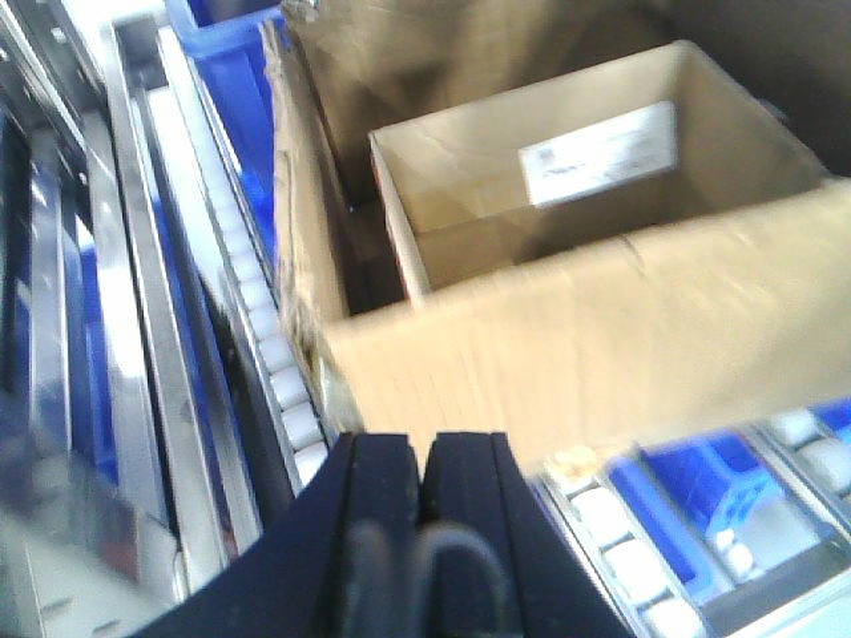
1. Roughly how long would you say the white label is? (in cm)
9.8
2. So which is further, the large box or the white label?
white label
